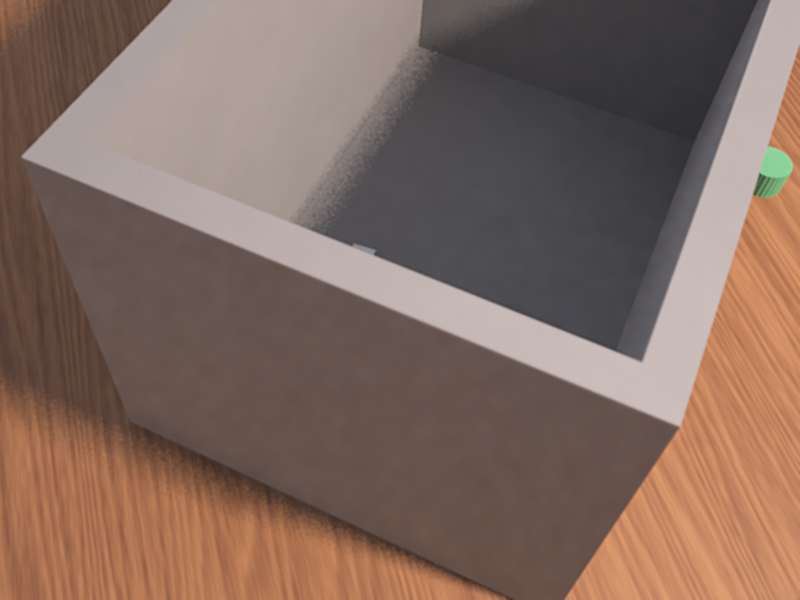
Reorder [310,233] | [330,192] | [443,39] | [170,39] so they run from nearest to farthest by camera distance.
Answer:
[310,233] < [170,39] < [330,192] < [443,39]

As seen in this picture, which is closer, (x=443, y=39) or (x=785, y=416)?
(x=785, y=416)

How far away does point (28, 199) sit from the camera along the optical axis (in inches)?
18.85

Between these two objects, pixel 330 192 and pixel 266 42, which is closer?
pixel 266 42

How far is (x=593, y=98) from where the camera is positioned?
20.92 inches

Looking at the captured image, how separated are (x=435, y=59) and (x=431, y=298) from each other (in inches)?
13.18

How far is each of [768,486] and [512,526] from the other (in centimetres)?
15.2

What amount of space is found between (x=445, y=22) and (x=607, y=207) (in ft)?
0.481

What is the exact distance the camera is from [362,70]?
1.573 feet

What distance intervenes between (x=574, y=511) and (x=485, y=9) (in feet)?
1.054

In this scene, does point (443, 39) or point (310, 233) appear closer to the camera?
point (310, 233)

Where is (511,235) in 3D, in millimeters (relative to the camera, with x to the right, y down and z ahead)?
(58, -33, 478)

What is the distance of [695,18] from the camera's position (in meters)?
0.466

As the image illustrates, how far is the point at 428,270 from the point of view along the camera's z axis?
1.518 ft

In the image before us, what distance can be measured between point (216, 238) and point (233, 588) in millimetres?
176

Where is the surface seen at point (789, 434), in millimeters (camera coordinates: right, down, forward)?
(179, 62, 424)

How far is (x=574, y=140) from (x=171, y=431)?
0.900 feet

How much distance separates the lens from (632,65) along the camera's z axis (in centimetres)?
50.3

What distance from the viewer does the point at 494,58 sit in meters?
0.540

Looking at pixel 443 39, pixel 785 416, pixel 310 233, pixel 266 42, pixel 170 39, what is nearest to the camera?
pixel 310 233

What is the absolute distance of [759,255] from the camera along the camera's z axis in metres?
0.483

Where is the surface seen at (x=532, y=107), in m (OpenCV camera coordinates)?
(0.077, -0.111, 0.533)

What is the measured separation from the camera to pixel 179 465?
0.400 metres
